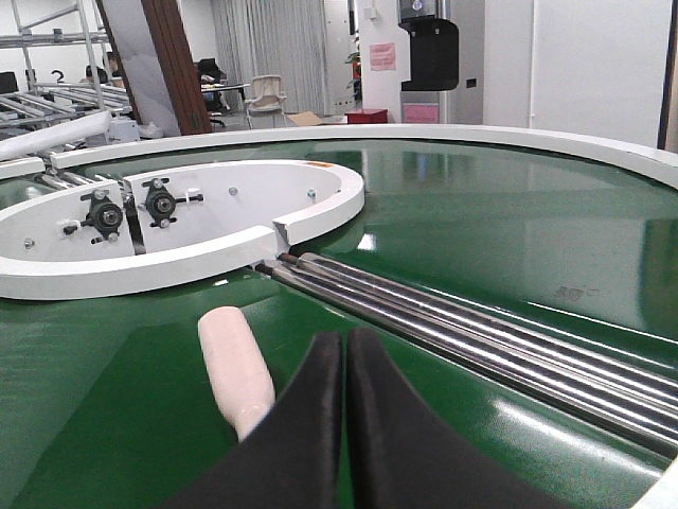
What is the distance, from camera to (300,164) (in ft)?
3.63

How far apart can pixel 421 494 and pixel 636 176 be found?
1033 mm

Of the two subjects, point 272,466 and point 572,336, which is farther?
point 572,336

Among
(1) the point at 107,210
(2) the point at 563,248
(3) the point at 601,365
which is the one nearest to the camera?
(3) the point at 601,365

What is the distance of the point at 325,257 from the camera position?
701 millimetres

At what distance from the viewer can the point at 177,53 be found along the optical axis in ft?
6.61

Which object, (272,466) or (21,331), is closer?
(272,466)

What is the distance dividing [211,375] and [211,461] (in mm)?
56

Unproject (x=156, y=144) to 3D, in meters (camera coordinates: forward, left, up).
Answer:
(1.654, 0.572, 0.290)

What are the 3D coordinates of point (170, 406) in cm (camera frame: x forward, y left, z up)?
(41.9, 13.4, -13.3)

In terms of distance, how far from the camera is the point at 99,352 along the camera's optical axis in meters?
0.51

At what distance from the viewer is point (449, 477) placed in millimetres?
70

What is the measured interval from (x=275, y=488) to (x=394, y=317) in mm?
465

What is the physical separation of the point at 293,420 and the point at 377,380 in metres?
0.02

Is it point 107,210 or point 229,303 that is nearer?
point 229,303

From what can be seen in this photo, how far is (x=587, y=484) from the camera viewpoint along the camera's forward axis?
313mm

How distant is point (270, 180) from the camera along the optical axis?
114.6 cm

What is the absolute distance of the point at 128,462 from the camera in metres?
0.36

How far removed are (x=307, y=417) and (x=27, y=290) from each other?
0.65 m

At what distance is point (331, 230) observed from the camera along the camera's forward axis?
80.3 centimetres

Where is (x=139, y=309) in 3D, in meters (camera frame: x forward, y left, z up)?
(0.589, 0.222, -0.080)

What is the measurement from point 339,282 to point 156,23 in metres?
1.71

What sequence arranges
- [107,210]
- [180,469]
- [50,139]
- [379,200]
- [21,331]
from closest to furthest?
1. [180,469]
2. [21,331]
3. [379,200]
4. [107,210]
5. [50,139]
